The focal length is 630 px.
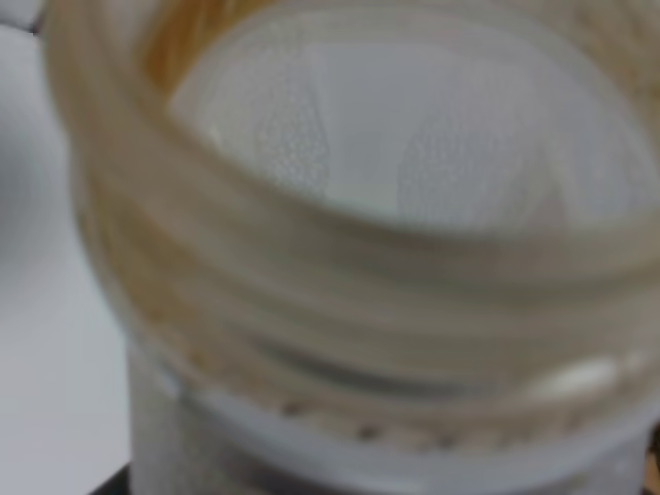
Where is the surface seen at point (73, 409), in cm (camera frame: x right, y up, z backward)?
(-10.0, -6.3, -24.6)

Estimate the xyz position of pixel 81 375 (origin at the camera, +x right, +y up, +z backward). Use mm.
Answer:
(-99, -50, -250)

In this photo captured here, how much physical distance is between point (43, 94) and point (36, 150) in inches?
0.95

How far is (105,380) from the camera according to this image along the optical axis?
0.26m

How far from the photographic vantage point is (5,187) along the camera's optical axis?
0.24 metres

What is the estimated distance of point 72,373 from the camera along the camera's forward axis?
0.25m

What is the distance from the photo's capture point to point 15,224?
0.24 m

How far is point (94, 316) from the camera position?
0.26 m

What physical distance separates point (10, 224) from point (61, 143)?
0.130ft

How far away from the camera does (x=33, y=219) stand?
0.812ft

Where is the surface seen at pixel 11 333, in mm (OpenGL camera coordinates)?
(-119, -32, -235)

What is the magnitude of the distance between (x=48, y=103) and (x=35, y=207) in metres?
0.04

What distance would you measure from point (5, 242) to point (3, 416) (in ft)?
0.21

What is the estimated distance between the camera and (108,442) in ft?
0.83

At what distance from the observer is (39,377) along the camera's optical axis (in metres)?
0.24

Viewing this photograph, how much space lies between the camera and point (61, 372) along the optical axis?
0.24m

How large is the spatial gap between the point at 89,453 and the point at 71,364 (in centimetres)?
3.5
